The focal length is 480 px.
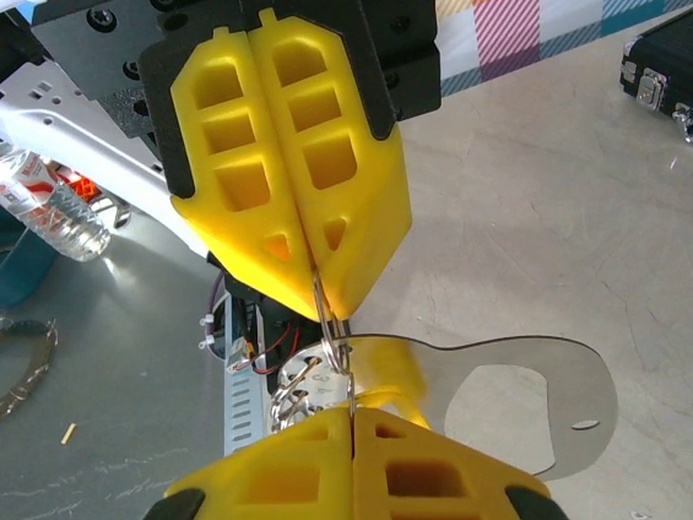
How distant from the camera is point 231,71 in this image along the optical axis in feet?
0.343

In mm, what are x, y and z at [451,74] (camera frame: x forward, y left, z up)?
(691, -152, 268)

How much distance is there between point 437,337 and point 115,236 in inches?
19.48

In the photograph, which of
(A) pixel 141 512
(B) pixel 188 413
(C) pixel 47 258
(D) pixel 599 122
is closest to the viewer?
(A) pixel 141 512

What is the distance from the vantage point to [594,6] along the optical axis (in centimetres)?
65.0

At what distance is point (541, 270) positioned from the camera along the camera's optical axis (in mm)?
445

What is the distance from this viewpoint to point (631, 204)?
45.7 centimetres

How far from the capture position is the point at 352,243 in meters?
0.095

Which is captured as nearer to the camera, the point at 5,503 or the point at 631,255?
the point at 631,255

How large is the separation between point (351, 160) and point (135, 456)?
0.460 m

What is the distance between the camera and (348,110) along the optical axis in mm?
99

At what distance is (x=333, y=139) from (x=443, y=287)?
1.261 ft

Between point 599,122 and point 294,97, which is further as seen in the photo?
point 599,122

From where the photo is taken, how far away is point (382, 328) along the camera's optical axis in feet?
1.511

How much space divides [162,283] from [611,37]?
2.142 ft

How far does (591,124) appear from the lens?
534 millimetres

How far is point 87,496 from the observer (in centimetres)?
44.8

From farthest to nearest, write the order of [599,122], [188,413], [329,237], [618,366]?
[599,122] > [188,413] > [618,366] > [329,237]

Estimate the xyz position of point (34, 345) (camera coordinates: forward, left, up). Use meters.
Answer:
(0.595, 0.388, -0.106)

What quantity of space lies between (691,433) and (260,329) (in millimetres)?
371

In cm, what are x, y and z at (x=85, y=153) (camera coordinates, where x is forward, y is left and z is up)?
(37.0, 20.3, 8.2)

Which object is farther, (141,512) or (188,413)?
(188,413)

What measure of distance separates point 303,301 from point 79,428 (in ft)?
1.682
